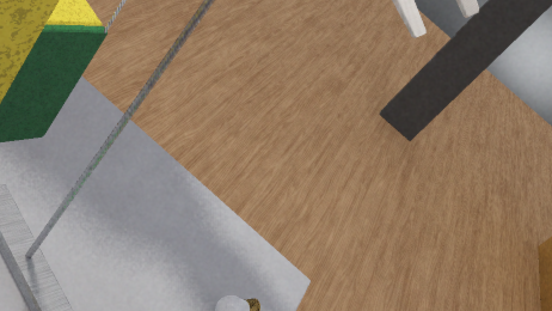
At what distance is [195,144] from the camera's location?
209.9 centimetres

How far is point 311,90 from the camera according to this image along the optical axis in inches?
112.51

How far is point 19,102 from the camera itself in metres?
0.40

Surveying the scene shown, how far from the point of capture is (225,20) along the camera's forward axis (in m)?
2.80

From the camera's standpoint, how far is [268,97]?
2.58m

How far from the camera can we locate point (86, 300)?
2.012 ft

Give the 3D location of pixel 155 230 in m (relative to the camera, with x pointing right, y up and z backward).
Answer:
(-0.131, -0.081, -0.723)

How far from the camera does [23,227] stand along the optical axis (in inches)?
23.92

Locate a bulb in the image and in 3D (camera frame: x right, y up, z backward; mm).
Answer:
(235, 310), at (-40, -155, -676)

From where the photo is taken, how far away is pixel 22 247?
1.948 ft
